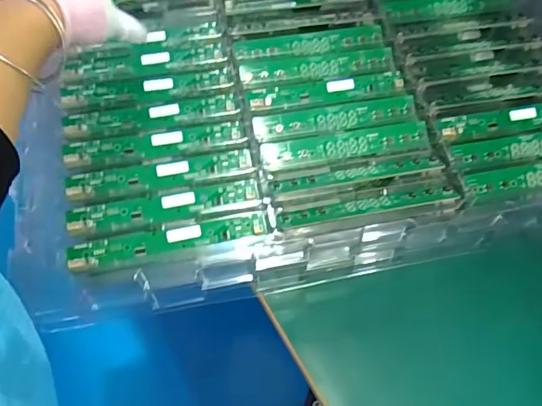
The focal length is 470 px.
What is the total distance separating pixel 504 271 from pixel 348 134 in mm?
222

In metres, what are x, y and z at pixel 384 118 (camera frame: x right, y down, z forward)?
(0.122, -0.088, 0.515)

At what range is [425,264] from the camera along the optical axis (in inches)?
19.61

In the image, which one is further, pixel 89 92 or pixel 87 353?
pixel 87 353

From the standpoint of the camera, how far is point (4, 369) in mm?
231

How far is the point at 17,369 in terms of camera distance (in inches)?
9.69

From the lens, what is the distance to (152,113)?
511 mm

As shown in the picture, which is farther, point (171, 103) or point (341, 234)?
point (171, 103)

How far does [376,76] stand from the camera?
54.6cm

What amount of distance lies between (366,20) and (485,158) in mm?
230

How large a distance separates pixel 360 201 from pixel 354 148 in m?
0.063

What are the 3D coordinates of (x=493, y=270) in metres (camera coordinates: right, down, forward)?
(0.241, 0.074, 0.498)

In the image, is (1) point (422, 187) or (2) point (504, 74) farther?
(2) point (504, 74)

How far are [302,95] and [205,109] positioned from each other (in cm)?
10.7

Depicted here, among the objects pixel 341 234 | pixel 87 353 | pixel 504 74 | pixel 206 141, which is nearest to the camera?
pixel 341 234

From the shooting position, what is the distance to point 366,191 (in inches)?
18.63

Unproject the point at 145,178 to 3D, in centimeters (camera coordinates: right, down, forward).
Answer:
(-12.1, -2.2, 46.8)

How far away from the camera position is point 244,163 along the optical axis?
1.569 ft

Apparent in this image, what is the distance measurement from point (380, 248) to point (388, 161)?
91 millimetres

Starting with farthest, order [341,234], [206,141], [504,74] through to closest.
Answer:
1. [504,74]
2. [206,141]
3. [341,234]

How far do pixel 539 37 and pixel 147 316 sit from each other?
0.984m

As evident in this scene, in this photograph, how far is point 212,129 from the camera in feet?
1.639

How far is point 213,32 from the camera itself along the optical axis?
571mm
